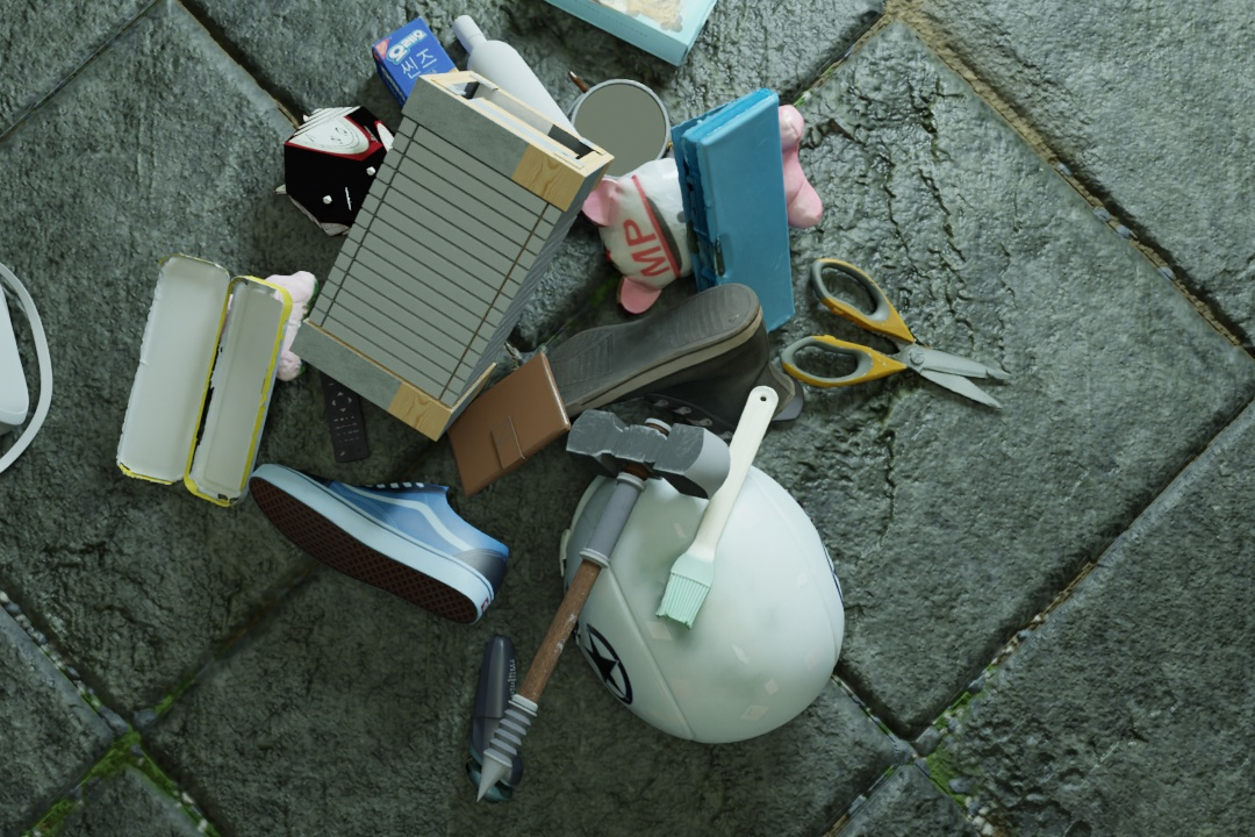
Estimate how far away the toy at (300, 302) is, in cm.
97.5
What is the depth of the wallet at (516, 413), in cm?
94.4
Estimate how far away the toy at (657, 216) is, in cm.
96.5
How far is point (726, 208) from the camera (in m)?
0.896
